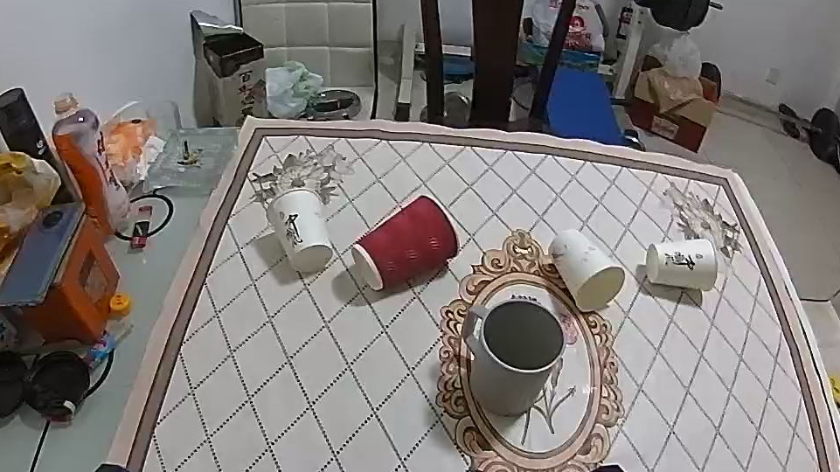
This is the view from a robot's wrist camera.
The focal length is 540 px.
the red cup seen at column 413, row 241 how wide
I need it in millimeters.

Best guess: 75 millimeters.

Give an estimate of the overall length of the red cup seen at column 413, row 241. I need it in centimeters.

Around 12.3 centimeters, longest side.

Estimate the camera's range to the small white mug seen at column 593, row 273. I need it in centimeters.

About 58.1 centimeters.

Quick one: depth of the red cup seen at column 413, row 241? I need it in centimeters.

Looks like 61.6 centimeters.

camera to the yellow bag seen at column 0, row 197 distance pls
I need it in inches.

21.9 inches or so.

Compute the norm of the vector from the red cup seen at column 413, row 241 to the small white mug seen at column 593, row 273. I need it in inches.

Somewhere around 8.5 inches.

